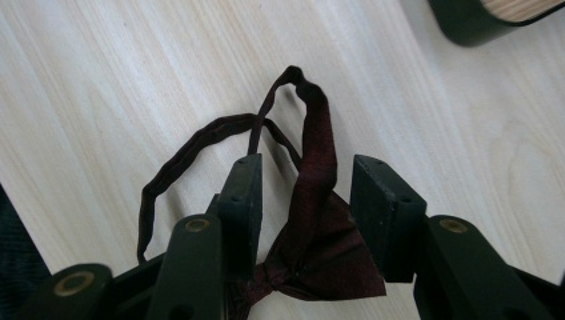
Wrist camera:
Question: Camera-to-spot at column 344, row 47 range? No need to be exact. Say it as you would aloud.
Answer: Six inches

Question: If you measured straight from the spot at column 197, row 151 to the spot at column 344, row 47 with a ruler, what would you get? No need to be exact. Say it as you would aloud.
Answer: Four inches

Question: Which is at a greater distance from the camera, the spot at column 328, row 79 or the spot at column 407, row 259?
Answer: The spot at column 328, row 79

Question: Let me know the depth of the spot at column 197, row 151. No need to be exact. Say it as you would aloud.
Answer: Six inches

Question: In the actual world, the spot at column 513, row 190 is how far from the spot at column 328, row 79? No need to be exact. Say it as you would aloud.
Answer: Five inches

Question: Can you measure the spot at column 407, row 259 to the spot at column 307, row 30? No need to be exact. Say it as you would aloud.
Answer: Five inches

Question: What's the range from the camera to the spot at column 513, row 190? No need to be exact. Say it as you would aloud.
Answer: Six inches

